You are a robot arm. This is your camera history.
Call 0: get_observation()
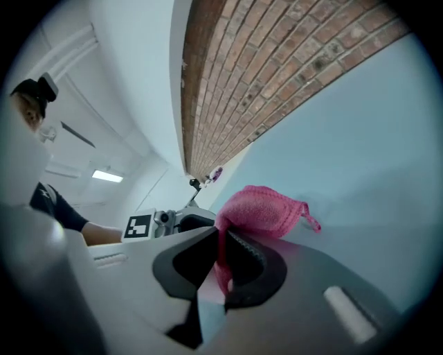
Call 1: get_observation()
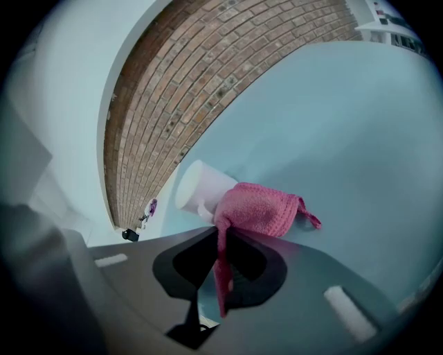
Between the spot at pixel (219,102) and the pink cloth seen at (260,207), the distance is 62.0 cm.
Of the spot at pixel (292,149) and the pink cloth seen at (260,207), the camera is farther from the spot at pixel (292,149).
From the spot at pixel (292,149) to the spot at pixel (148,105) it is 74.9 cm.
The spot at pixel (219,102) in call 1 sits 52.1 cm from the camera.
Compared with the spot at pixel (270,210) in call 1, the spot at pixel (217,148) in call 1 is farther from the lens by 27.2 cm.
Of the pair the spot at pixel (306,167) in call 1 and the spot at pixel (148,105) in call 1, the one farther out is the spot at pixel (148,105) in call 1.
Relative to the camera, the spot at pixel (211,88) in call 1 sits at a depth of 46.2 cm.
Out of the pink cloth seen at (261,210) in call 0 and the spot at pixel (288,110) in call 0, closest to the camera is the pink cloth seen at (261,210) in call 0.
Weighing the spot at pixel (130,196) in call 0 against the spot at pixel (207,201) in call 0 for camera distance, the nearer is the spot at pixel (207,201) in call 0.
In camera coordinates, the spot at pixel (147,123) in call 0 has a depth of 130.2 cm.
